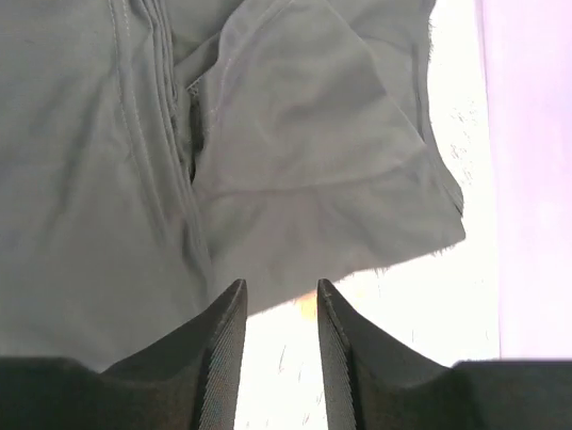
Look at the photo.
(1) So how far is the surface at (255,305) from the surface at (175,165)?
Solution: My estimate is 4.1 inches.
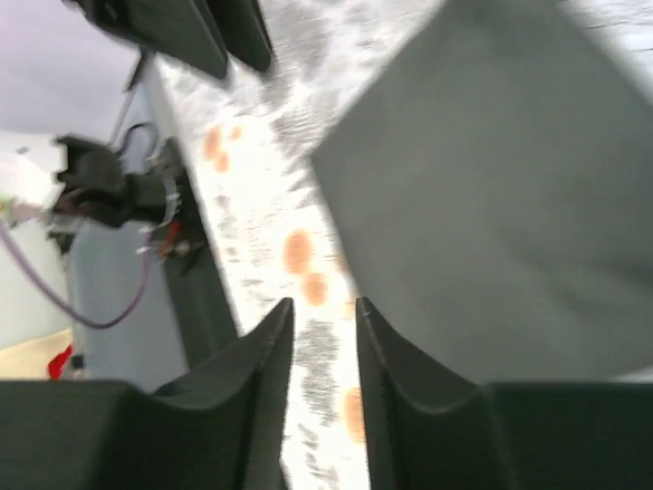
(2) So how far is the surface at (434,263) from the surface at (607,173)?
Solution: My estimate is 4.3 inches.
